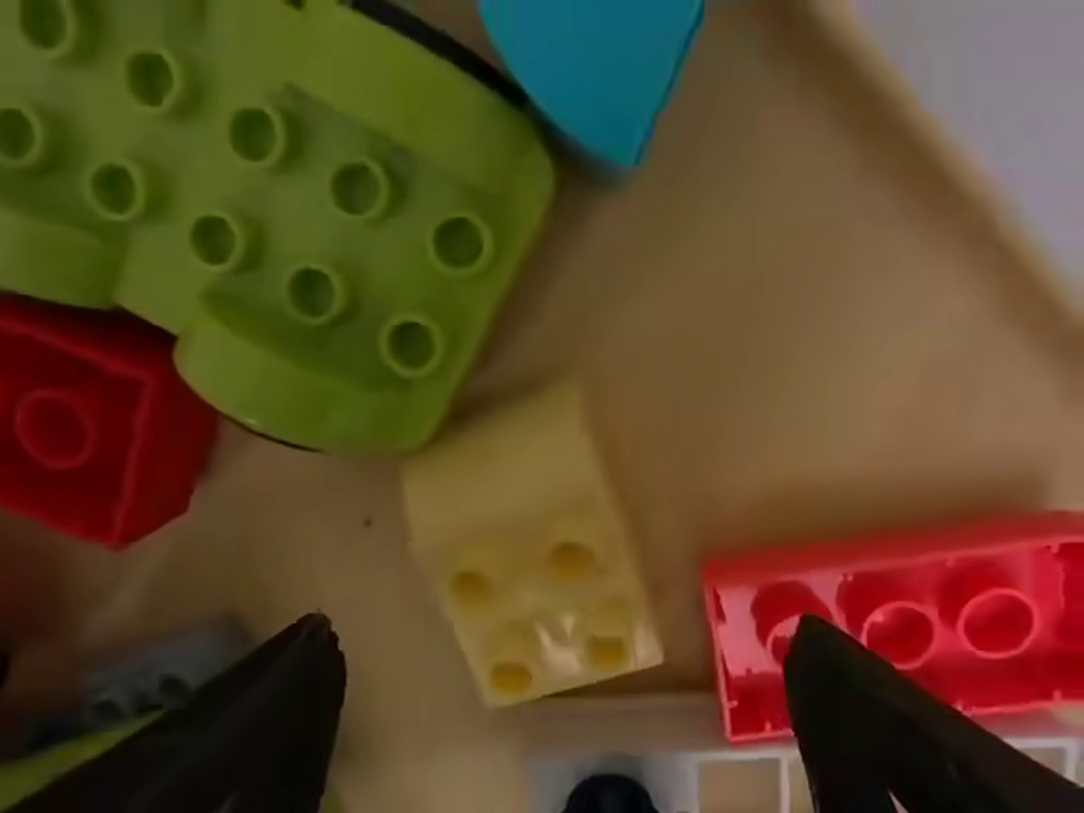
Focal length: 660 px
The length of the yellow block at pixel [534, 551] is about 5.1 cm.
From the lens, the red brick at pixel [92, 422] is about 10.3 cm away.
A string stretched from the yellow block at pixel [534, 551] to the red brick at pixel [92, 422] would measure 7.2 cm.
The yellow block at pixel [534, 551] measures 3.5 cm across.
